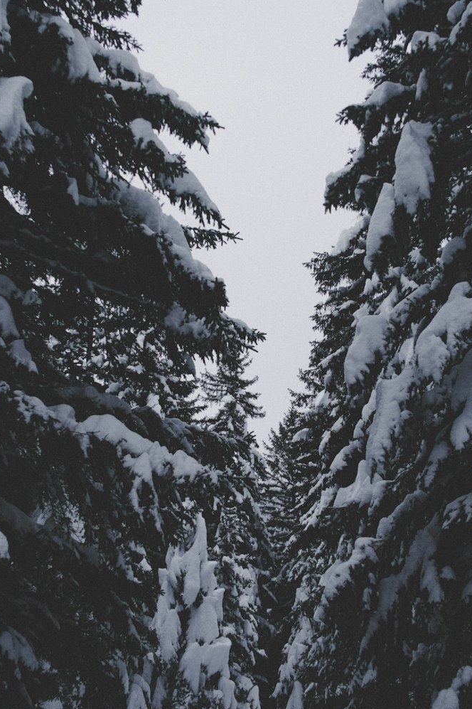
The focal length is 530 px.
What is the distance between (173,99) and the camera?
17.8 ft

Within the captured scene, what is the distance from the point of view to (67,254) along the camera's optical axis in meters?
5.00

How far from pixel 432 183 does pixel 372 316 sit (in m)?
1.40

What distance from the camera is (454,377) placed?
459 centimetres

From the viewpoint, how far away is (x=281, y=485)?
93.0 feet

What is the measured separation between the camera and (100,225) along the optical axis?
5035 millimetres

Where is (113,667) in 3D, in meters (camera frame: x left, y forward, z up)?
(1.13, 5.12, -2.88)

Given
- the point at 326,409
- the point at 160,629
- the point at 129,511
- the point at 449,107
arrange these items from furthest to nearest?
the point at 326,409, the point at 160,629, the point at 449,107, the point at 129,511

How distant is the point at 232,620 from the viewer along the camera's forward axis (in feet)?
60.5

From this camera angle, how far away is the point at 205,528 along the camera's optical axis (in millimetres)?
13987

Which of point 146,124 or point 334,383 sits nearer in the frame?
point 146,124

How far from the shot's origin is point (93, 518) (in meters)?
4.69

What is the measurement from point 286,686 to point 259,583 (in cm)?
820

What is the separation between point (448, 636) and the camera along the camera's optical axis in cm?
433

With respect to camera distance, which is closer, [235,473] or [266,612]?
[235,473]

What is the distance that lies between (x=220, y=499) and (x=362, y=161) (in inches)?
160

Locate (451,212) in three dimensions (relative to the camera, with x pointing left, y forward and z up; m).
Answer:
(-2.54, 6.12, 1.68)

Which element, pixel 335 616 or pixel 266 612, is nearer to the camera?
pixel 335 616

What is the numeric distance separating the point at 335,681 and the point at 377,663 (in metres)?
0.67

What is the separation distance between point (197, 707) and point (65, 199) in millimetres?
9851

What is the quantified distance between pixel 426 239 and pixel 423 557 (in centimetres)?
319

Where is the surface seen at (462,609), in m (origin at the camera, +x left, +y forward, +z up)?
(-1.81, 4.29, -2.03)

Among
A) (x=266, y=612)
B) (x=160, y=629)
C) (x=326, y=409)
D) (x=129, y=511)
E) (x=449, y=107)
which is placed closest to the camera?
(x=129, y=511)
